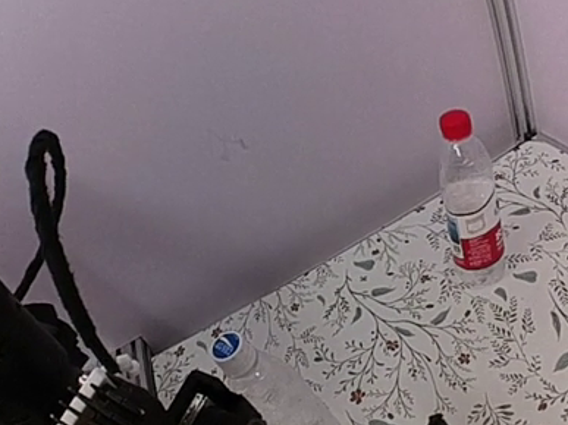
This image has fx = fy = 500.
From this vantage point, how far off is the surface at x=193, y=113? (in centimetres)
63.2 cm
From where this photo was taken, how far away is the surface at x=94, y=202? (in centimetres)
64.7 cm
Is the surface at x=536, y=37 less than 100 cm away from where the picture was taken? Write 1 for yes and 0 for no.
1
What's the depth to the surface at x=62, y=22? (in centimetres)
52.9 cm
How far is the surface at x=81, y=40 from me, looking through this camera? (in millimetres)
547 mm
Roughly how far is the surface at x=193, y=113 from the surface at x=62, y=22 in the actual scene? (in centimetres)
20.5 cm
